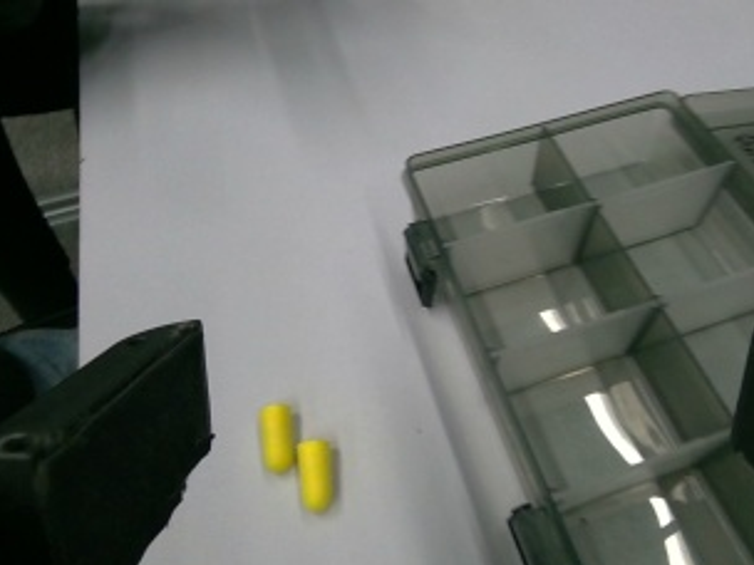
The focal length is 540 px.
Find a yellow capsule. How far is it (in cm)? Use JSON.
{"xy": [313, 452], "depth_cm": 19.7}
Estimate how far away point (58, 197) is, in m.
1.16
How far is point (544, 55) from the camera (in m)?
0.33
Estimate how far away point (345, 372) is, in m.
0.23
